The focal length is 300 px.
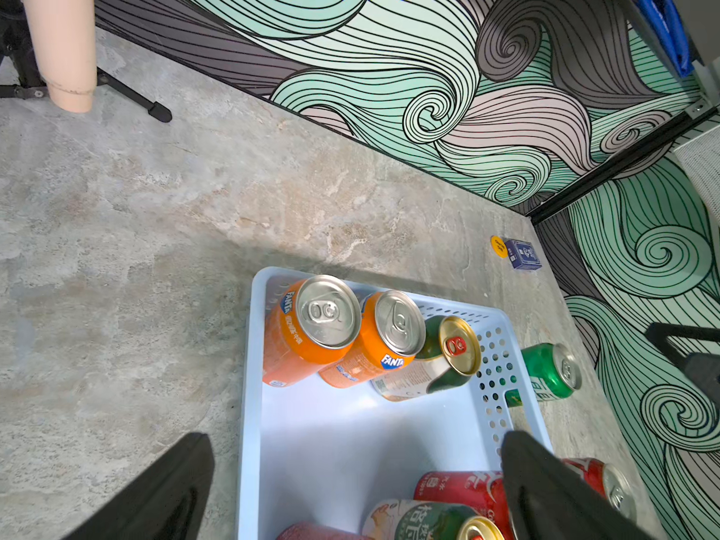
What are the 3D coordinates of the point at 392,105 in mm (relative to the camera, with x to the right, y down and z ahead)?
(57, -273, 542)

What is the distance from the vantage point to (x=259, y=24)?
0.413 m

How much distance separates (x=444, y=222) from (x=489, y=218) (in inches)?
6.93

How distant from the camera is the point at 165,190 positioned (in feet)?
1.034

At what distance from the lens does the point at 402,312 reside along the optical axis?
26.0 centimetres

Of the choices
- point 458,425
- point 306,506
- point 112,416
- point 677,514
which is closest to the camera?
point 112,416

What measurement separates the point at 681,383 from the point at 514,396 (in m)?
0.498

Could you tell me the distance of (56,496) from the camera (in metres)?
0.188

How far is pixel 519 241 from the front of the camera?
2.271 ft

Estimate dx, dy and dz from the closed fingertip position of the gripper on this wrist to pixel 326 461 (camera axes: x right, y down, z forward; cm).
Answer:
(-3.1, 11.7, 18.7)

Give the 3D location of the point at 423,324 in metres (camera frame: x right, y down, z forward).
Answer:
(0.056, 0.045, 0.268)

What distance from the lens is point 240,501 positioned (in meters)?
0.174

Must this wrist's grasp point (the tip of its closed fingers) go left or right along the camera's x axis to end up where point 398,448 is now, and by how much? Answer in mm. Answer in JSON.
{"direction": "right", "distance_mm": 43}

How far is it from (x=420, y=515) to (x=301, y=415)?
127 millimetres

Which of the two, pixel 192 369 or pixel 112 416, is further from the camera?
pixel 192 369

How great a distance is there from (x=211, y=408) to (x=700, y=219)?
908mm

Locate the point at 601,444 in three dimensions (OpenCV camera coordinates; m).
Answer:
(0.447, 0.303, 0.559)

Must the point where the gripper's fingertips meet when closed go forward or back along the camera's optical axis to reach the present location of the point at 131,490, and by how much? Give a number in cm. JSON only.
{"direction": "back", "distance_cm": 2.7}

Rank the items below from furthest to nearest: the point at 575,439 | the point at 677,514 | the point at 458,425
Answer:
the point at 677,514 → the point at 575,439 → the point at 458,425

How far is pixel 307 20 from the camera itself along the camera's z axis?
0.419 meters

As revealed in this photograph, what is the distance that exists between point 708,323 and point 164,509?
2.889ft

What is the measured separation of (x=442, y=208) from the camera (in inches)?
24.00

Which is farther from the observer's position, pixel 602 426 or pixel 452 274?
pixel 602 426

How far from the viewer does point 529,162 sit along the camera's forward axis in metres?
0.713

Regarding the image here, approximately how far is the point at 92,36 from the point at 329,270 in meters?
0.274

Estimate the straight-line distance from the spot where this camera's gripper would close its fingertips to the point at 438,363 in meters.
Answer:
0.193

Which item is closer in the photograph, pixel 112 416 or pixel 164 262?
pixel 112 416
